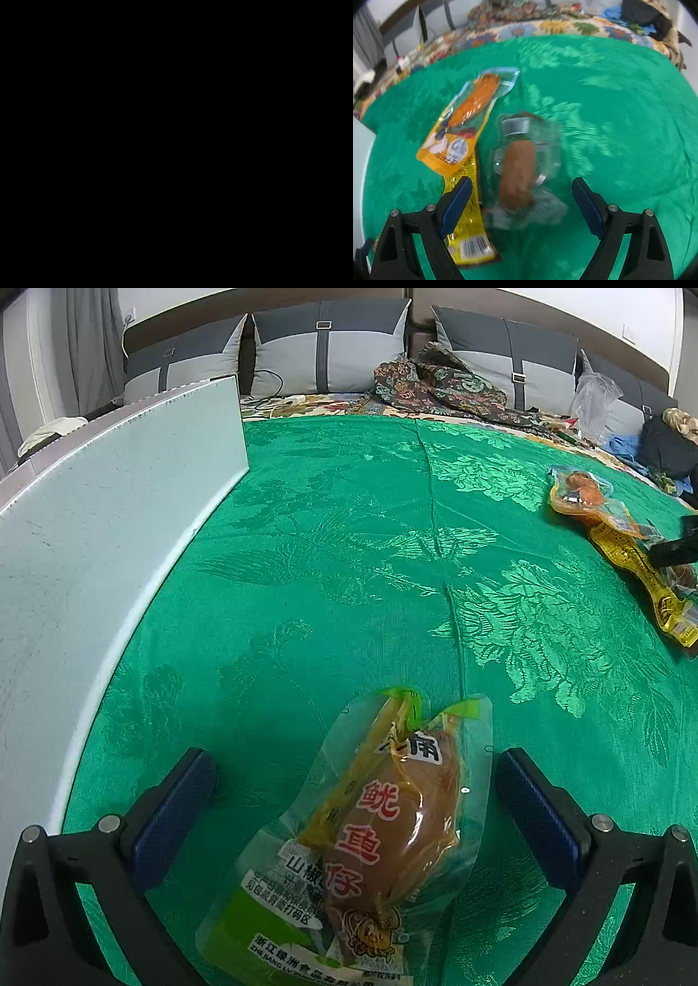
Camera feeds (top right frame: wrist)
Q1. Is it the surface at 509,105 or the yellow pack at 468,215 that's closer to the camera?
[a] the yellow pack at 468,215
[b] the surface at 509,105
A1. a

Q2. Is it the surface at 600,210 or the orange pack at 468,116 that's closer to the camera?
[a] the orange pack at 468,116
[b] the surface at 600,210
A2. b

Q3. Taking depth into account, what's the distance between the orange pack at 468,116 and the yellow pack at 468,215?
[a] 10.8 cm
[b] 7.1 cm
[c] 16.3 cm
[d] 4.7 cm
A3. a

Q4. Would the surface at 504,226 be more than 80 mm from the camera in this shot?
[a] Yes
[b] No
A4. a

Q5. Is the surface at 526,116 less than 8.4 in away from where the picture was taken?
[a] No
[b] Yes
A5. b

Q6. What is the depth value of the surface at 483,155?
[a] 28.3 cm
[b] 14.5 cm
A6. b

